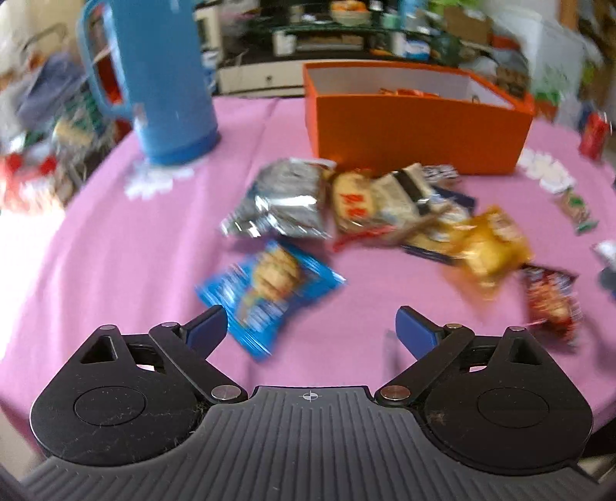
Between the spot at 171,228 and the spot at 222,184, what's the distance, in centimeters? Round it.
8 centimeters
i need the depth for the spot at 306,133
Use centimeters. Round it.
41 centimeters
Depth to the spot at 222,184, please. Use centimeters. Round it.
33 centimeters
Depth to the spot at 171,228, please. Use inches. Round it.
11 inches
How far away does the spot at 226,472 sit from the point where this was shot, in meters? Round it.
0.04 meters
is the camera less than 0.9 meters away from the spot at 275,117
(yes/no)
Yes
